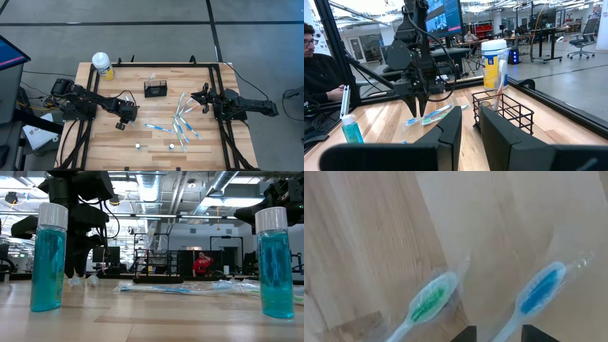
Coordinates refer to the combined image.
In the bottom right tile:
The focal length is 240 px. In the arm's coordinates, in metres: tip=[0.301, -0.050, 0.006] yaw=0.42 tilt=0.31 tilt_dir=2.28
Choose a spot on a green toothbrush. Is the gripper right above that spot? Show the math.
Green toothbrush: at (426, 306)
Going straight down, the gripper lands at: (501, 323)
Offset right in the picture ≈ -0.038 m
Offset up in the picture ≈ 0.010 m
Picture right, in the arm's axes = (cos(yaw), sin(yaw)) = (cos(0.42), sin(0.42)) = (0.913, 0.408)
Picture up, in the arm's axes = (-sin(yaw), cos(yaw)) = (-0.408, 0.913)
Move = offset right × picture right + offset up × picture up = -0.038 × (0.913, 0.408) + 0.010 × (-0.408, 0.913) = (-0.039, -0.006) m
Goal = tip + move = (0.301, -0.050) + (-0.039, -0.006) = (0.262, -0.056) m
Length of the move = √((-0.039)² + (-0.006)²) = 0.039 m
Lined up (within 0.02 m)? 0.039 ≥ 0.02, so no
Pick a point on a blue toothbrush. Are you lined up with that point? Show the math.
Blue toothbrush: at (536, 296)
Going straight down, the gripper lands at: (501, 323)
Offset right in the picture ≈ 0.017 m
Offset up in the picture ≈ 0.014 m
Picture right, in the arm's axes = (cos(yaw), sin(yaw)) = (cos(0.42), sin(0.42)) = (0.913, 0.408)
Picture up, in the arm's axes = (-sin(yaw), cos(yaw)) = (-0.408, 0.913)
Move = offset right × picture right + offset up × picture up = 0.017 × (0.913, 0.408) + 0.014 × (-0.408, 0.913) = (0.010, 0.020) m
Goal = tip + move = (0.301, -0.050) + (0.010, 0.020) = (0.311, -0.030) m
Length of the move = √(0.010² + 0.020²) = 0.022 m
Lined up (within 0.02 m)? 0.022 ≥ 0.02, so no
